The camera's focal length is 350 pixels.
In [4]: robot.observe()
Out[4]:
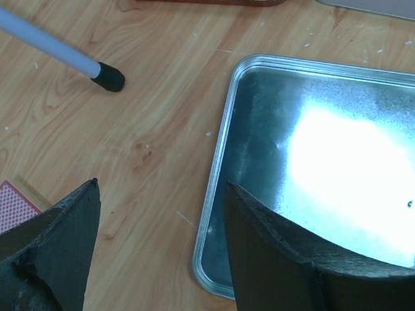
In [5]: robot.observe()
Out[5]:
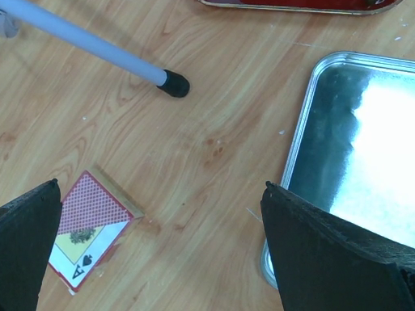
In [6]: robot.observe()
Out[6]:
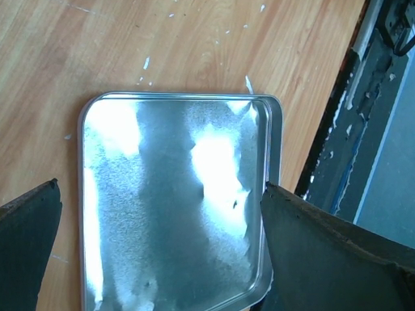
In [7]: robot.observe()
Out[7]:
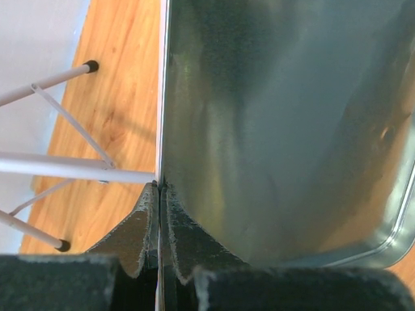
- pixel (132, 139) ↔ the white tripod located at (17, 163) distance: 220 mm
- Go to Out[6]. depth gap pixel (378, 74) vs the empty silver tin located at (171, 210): 201 mm
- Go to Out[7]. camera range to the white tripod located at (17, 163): 302 mm
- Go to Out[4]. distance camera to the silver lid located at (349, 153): 273 mm
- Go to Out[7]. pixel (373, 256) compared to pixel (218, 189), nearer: Pixel (218, 189)
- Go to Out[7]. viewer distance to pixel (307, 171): 202 mm
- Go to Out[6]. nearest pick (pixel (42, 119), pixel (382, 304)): Pixel (382, 304)
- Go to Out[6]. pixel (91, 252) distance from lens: 214 mm
